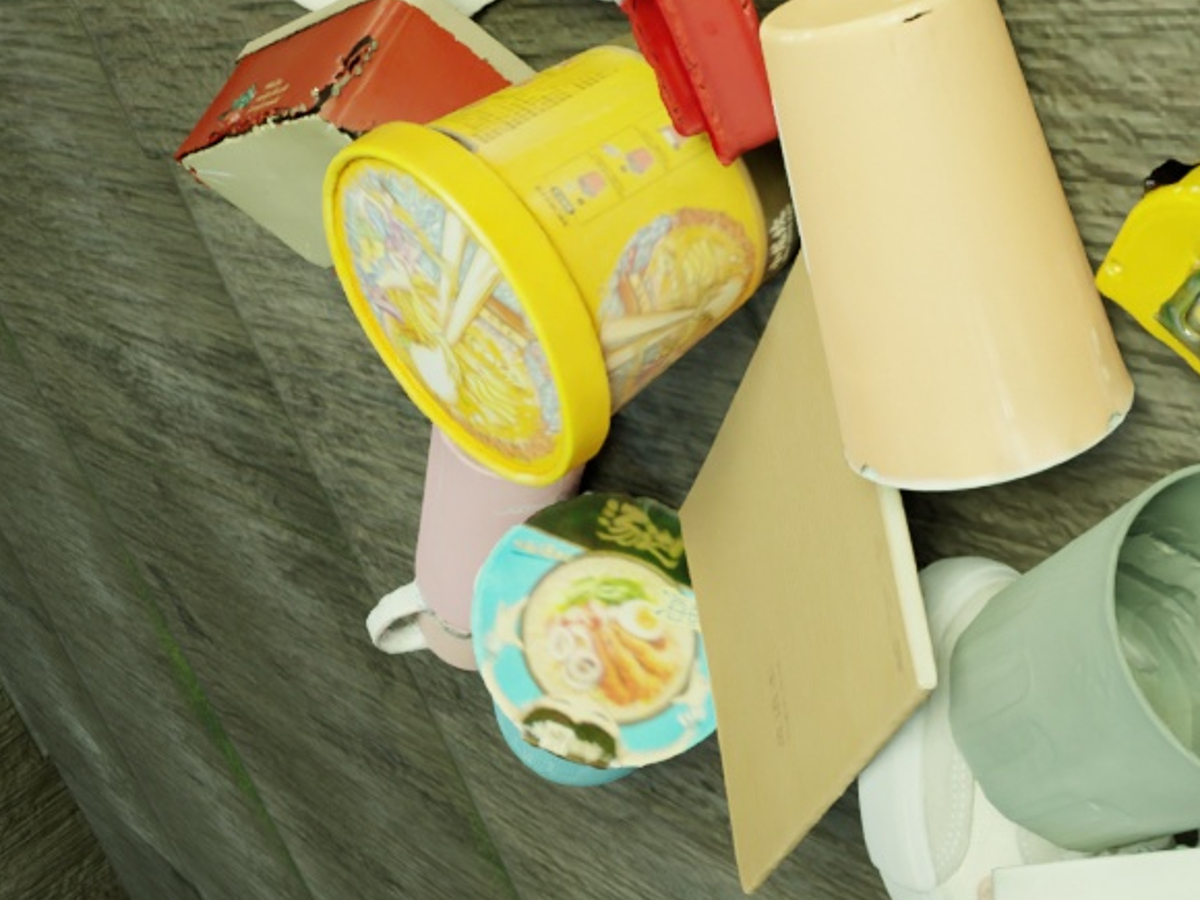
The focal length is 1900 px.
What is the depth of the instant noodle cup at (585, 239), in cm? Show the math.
Opposite edges: (446, 438), (742, 160)
Actual span across the view ≈ 12.7 cm
Span in pixels = √((742 − 446)² + (438 − 160)²) = 406 px
Distance from the camera = focal length × actual span ÷ span in pixels = 1900 × 12.7 ÷ 406 = 59.4 cm
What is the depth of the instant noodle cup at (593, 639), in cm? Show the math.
Opposite edges: (593, 491), (593, 785)
Actual span across the view ≈ 12.2 cm
Span in pixels = 785 − 491 = 294 px
Distance from the camera = focal length × actual span ÷ span in pixels = 1900 × 12.2 ÷ 294 = 78.8 cm
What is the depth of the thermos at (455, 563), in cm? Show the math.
Opposite edges: (457, 448), (385, 652)
Actual span across the view ≈ 9.5 cm
Span in pixels = √((457 − 385)² + (652 − 448)²) = 216 px
Distance from the camera = focal length × actual span ÷ span in pixels = 1900 × 9.5 ÷ 216 = 83.6 cm
